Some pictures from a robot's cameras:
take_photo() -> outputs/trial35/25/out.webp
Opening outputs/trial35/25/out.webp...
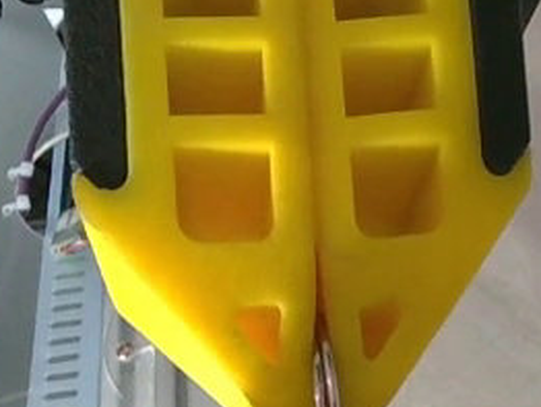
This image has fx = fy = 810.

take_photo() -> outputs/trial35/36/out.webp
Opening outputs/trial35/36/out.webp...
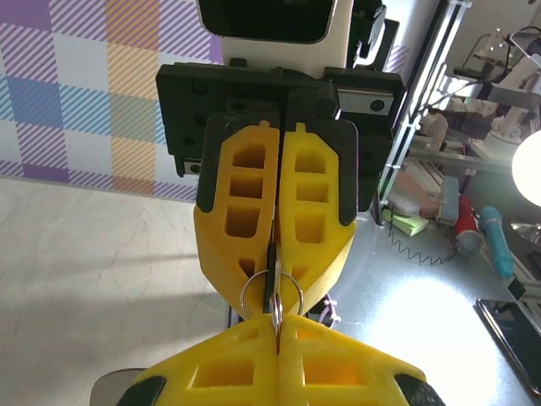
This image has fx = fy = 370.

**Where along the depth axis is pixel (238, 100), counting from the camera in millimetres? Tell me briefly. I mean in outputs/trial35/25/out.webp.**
Looks like 91 mm.

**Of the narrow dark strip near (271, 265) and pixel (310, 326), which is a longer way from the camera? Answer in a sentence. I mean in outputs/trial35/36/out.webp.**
The farther one is the narrow dark strip near (271, 265).

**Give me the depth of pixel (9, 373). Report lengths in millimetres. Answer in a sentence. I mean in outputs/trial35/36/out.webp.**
Pixel (9, 373) sits about 386 mm away.

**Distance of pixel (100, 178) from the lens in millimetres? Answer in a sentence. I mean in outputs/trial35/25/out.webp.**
It's roughly 85 mm from the lens.

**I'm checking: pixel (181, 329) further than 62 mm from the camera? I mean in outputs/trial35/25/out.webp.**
Yes.

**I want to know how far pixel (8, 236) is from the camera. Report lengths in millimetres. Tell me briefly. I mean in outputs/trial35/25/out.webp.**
510 mm or so.

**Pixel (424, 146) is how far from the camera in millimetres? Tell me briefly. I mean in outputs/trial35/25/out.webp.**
Around 88 mm.

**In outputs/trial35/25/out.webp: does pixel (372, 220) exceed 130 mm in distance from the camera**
No.

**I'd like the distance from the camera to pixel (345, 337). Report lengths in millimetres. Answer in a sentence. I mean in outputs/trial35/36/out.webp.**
I'd estimate 77 mm.

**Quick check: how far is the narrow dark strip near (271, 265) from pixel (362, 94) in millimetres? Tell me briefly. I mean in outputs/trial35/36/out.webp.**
approx 85 mm

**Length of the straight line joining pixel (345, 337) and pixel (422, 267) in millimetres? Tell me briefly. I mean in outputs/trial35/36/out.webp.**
Straight line: 656 mm.

